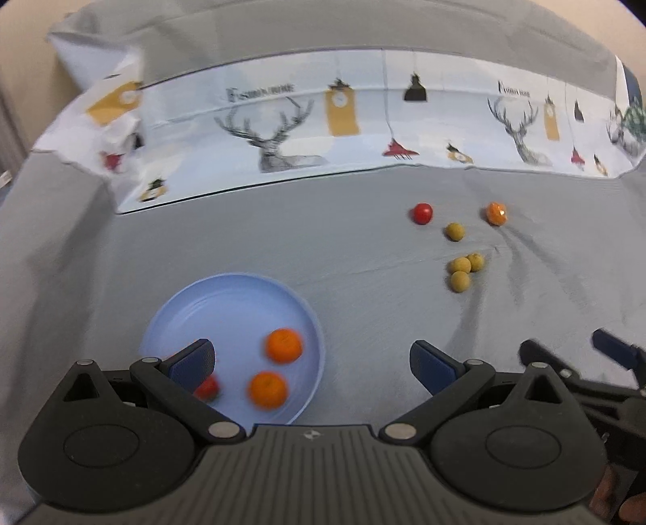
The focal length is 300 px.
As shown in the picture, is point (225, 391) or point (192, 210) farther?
point (192, 210)

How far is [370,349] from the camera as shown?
1.022 ft

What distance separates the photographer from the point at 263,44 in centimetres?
43.4

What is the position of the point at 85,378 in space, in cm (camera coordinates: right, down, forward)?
(-7.5, 3.5, 7.1)

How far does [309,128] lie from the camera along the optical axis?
1.816 feet

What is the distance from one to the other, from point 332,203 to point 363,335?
0.219 meters

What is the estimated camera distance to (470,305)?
33.9cm

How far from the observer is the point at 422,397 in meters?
0.274

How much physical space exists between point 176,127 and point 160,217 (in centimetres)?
20.7

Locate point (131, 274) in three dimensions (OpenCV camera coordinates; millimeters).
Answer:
(-263, 7, 371)

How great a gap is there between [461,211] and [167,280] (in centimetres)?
45.4

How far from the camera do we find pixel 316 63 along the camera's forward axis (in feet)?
1.553

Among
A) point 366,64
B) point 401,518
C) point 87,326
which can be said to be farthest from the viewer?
point 366,64

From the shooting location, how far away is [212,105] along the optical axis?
493 mm

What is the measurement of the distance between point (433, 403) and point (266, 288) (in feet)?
0.921

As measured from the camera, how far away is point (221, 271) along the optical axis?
14.81 inches

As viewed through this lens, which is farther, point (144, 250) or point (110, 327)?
point (144, 250)

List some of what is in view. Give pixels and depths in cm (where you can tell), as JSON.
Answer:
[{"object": "red fruit", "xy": [207, 388]}, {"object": "light blue plate", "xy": [194, 306], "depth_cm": 32.8}]
